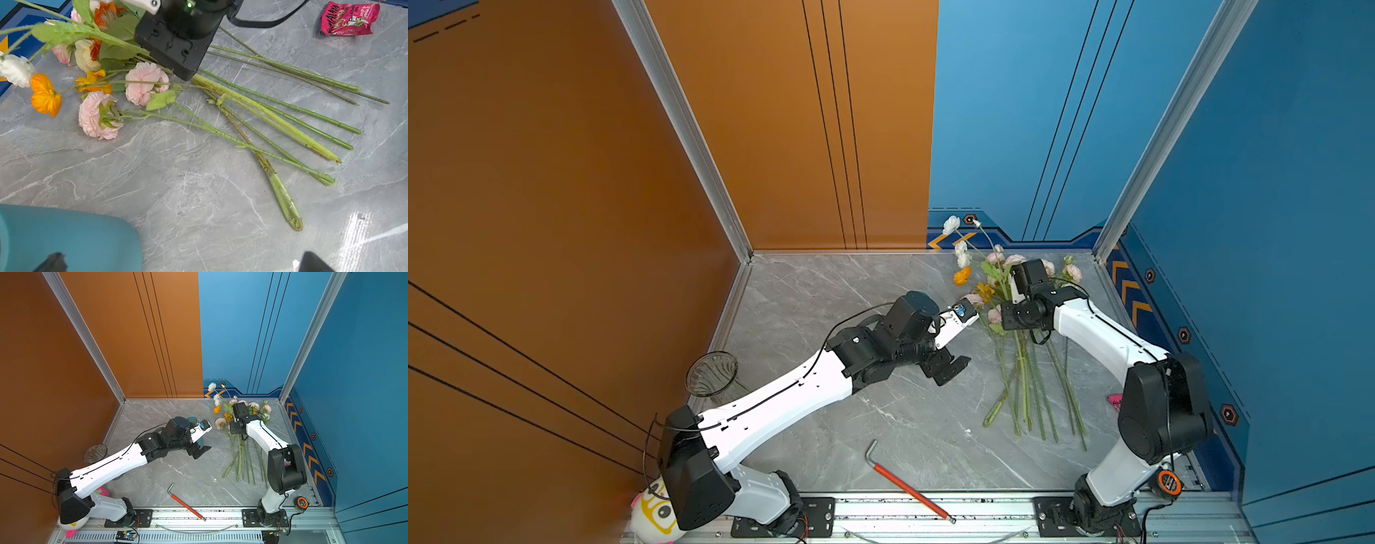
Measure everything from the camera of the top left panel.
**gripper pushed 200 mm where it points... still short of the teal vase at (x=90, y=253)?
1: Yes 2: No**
2

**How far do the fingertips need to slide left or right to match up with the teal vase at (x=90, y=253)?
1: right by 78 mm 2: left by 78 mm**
2

